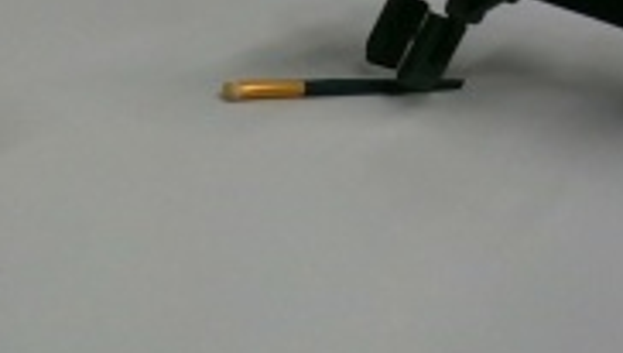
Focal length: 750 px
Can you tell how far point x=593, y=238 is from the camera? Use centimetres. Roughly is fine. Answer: 32cm
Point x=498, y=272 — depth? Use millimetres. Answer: 283mm
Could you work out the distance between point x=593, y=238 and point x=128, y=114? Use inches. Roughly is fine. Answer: 8in
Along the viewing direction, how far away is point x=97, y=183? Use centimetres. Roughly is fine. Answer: 28cm
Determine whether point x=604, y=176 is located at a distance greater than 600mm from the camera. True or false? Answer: False
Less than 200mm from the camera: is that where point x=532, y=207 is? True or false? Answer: False
